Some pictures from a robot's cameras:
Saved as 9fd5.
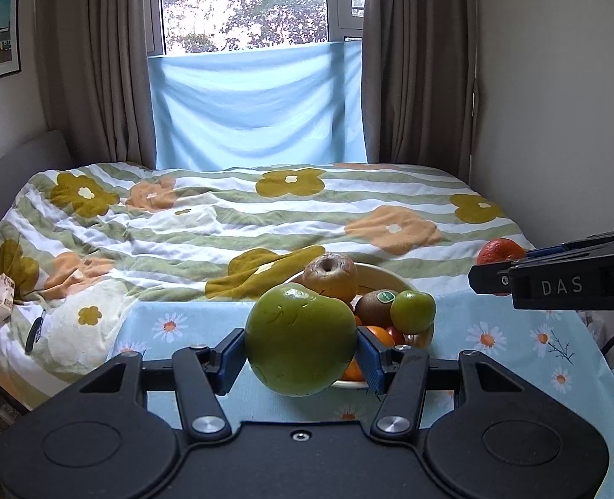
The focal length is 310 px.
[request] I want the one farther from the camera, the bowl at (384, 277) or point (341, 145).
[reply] point (341, 145)
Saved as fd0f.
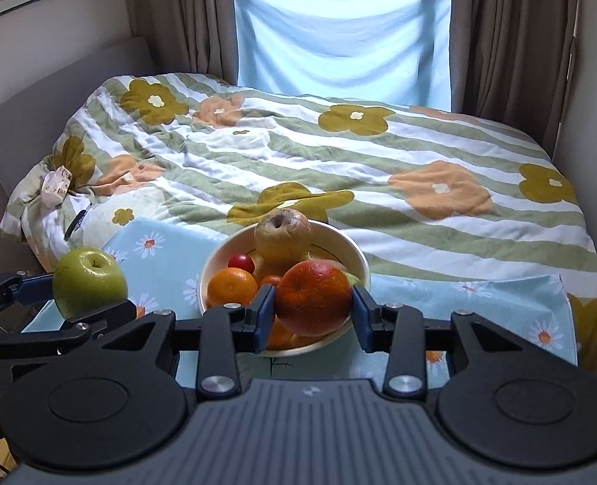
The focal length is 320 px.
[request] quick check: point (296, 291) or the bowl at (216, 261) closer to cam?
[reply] point (296, 291)
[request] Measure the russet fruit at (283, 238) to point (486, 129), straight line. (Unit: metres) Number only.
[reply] 1.067
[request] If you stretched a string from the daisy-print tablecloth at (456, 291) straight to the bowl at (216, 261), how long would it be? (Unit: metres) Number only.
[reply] 0.306
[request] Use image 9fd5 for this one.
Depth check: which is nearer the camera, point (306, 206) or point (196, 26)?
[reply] point (306, 206)
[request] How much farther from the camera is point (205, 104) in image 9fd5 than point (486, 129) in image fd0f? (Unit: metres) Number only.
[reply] 0.422
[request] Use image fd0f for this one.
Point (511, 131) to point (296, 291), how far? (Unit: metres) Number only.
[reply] 1.332
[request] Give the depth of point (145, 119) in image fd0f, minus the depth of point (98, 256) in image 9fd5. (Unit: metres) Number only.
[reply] 0.257
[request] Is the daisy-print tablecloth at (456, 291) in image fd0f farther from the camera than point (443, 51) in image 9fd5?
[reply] no
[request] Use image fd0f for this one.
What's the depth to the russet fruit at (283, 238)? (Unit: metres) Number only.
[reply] 0.366
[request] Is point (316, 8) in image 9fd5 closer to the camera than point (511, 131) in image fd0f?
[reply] no
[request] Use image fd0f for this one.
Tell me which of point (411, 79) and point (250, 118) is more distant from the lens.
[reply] point (411, 79)
